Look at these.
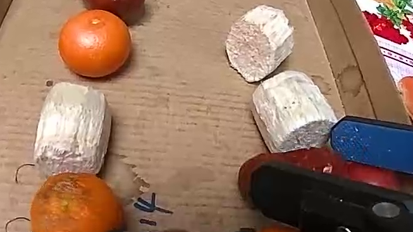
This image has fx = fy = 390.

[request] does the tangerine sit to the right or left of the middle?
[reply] left
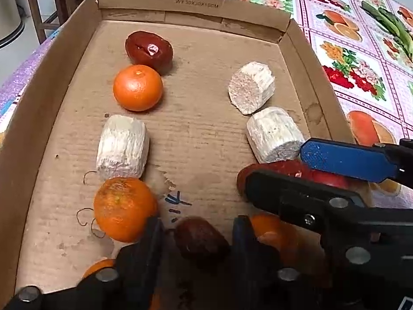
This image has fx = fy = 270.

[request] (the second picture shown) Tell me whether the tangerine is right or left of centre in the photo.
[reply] left
